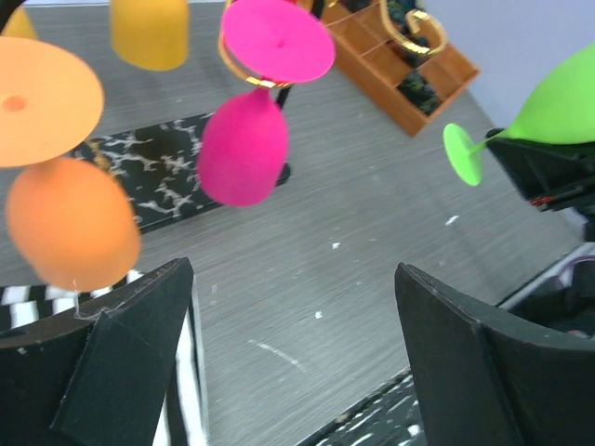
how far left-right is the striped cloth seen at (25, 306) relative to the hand 27.7 cm to the left
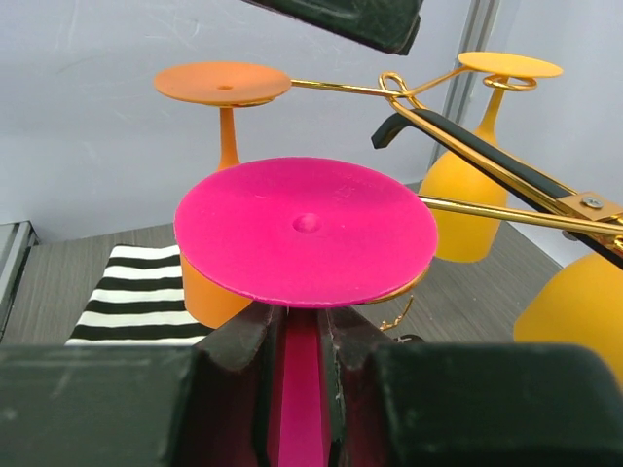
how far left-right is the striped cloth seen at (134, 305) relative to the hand 20.1 cm to the left
